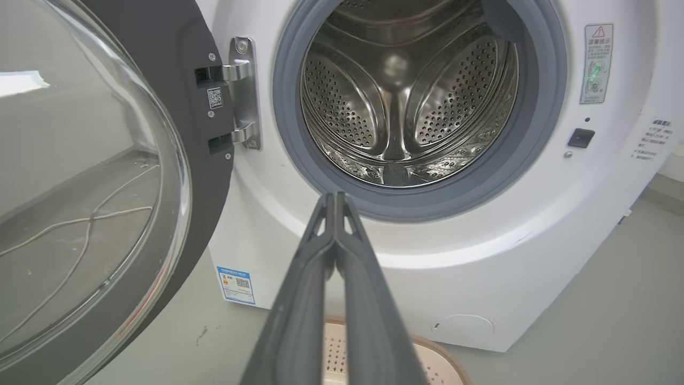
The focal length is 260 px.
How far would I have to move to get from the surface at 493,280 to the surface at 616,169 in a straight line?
About 229 mm.
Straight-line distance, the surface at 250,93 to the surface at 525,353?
About 743 mm.
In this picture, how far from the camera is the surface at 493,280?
About 425 mm.
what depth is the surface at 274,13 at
About 294 mm.
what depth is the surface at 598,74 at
About 270 mm.
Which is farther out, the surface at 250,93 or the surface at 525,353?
The surface at 525,353.
